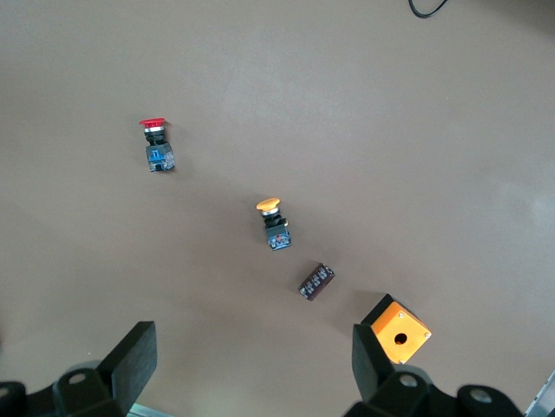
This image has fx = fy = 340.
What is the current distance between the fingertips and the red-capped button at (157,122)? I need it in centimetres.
42.2
